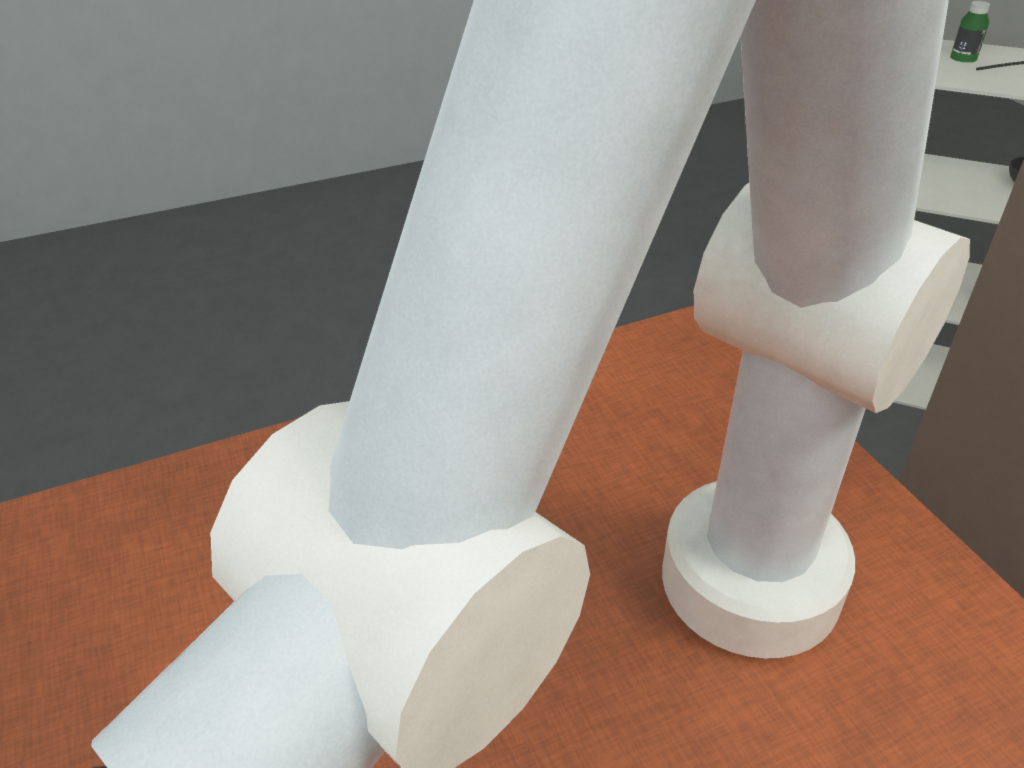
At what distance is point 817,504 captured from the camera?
346 millimetres

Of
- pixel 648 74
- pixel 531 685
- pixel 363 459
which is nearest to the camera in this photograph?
pixel 648 74

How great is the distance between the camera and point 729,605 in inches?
14.51

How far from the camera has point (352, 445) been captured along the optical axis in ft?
0.61

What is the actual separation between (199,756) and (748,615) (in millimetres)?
257

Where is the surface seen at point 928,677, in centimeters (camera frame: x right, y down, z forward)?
(18.1, 12.7, 37.7)

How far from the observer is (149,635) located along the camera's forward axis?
40.0cm

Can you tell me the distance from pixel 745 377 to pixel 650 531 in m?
0.14

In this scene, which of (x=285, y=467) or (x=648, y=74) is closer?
(x=648, y=74)

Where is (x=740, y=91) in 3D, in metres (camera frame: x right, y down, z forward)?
(0.835, -1.069, 3.176)

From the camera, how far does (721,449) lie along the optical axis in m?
0.49

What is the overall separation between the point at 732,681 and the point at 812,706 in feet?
0.11

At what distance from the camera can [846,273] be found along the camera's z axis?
262 mm

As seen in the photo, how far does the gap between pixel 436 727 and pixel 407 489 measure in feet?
0.17

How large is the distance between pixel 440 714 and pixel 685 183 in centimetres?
266.9

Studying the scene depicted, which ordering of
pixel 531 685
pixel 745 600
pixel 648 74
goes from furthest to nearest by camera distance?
pixel 745 600 → pixel 531 685 → pixel 648 74

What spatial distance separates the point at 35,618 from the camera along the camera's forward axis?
40.8cm

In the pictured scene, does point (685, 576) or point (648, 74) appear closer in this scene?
point (648, 74)

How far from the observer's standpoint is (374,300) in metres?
2.25

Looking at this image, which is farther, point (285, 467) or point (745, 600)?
point (745, 600)

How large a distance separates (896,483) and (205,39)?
2.41m

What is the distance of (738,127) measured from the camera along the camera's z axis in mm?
3007

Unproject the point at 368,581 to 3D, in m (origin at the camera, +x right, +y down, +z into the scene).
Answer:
(-0.030, 0.041, 0.181)
